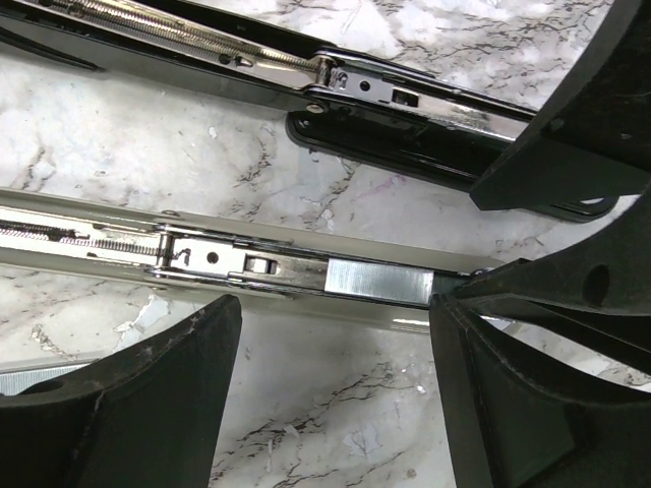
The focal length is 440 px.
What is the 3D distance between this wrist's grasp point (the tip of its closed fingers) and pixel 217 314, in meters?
0.042

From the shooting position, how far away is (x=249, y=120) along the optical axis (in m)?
0.178

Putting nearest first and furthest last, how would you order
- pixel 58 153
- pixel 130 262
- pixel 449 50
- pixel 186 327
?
pixel 186 327 < pixel 130 262 < pixel 58 153 < pixel 449 50

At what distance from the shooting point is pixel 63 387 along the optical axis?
7.4cm

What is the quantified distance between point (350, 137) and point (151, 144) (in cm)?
7.6

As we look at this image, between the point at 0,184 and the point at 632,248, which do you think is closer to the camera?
the point at 632,248

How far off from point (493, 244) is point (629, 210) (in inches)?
4.99

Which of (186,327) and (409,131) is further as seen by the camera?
(409,131)

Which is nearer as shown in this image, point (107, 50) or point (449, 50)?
point (107, 50)

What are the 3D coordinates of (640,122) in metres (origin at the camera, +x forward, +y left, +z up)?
(0.109, -0.083, 0.032)

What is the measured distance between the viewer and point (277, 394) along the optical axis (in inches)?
6.81

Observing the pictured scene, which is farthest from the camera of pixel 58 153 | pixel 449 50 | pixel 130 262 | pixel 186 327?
pixel 449 50

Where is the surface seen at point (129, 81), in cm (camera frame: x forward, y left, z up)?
(17.2, 7.4, 6.1)

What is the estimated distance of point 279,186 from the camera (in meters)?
0.178

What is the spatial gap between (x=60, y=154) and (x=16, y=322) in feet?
0.202

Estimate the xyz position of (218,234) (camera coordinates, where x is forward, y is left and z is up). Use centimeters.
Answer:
(14.9, 3.5, 0.3)

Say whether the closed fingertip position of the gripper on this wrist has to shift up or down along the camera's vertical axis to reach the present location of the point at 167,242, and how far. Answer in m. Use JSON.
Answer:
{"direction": "up", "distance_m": 0.021}

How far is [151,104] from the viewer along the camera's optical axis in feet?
0.567

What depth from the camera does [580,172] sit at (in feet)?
0.438

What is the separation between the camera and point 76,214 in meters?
0.147

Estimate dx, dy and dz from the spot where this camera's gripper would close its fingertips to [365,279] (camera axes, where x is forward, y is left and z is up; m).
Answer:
(0.002, -0.010, 0.009)

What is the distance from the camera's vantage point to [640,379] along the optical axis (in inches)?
7.92

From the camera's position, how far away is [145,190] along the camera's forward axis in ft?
0.558

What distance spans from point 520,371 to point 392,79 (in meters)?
0.118

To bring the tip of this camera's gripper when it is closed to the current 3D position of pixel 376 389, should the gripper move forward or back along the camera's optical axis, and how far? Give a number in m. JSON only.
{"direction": "forward", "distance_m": 0.030}

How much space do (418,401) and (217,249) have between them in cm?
10.4

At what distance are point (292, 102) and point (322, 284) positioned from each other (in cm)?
6.6
